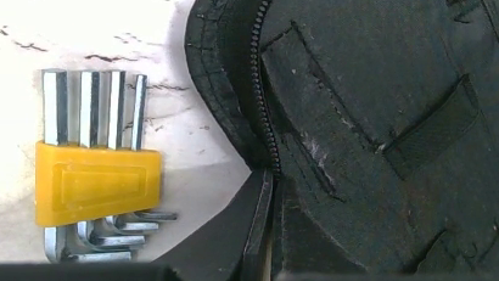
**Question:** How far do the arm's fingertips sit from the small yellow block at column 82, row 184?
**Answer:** ~55 mm

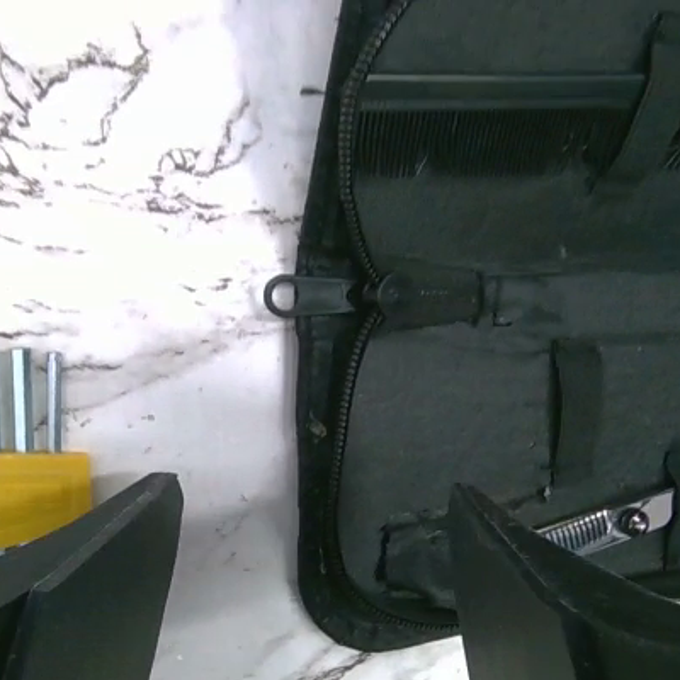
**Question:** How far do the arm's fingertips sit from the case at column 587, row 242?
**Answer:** ~109 mm

